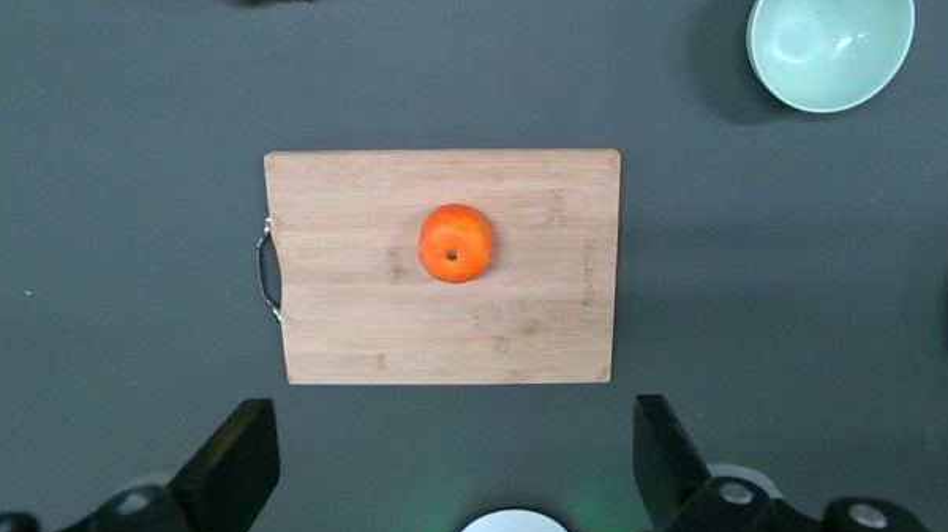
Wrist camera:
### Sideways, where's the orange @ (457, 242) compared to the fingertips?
Left 2.4 cm.

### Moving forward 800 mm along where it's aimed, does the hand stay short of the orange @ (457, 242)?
No.

